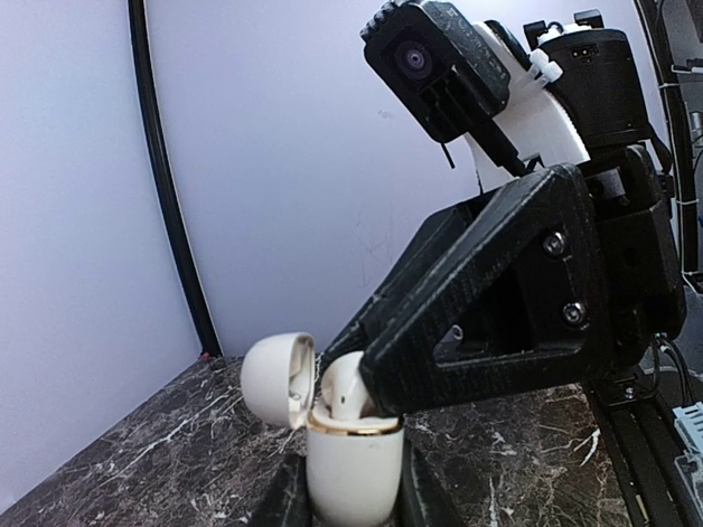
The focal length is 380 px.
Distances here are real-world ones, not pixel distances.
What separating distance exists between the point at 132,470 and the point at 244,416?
0.184 meters

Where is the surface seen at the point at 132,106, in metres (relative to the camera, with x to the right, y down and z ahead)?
(-0.487, -0.350, 0.712)

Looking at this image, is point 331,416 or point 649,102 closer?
point 331,416

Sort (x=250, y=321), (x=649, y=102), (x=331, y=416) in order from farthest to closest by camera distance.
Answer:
(x=250, y=321) → (x=649, y=102) → (x=331, y=416)

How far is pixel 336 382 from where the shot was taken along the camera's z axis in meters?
0.082

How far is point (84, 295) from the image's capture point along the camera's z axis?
0.563 m

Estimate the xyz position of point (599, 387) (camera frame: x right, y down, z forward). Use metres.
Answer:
(0.287, 0.143, 0.365)

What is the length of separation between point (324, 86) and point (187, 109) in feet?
1.046

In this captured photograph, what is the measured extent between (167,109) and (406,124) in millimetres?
535

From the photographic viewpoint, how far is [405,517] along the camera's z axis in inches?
2.64

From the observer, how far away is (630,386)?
34.1 centimetres

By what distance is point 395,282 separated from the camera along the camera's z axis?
10.9 cm

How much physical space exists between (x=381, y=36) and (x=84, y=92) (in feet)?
2.484

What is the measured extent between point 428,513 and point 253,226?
73.5 centimetres

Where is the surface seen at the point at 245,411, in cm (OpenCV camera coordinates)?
(-15.7, 22.0, 52.8)

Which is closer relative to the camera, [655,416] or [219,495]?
[655,416]

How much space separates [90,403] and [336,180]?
59.8cm

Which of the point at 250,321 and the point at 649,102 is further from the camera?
the point at 250,321

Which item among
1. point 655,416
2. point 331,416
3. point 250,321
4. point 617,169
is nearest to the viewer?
point 331,416

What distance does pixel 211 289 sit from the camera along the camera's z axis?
83.1 centimetres

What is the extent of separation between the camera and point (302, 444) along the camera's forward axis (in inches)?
16.78

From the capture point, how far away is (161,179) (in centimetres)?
76.9

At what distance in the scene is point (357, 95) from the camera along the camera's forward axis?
0.628m
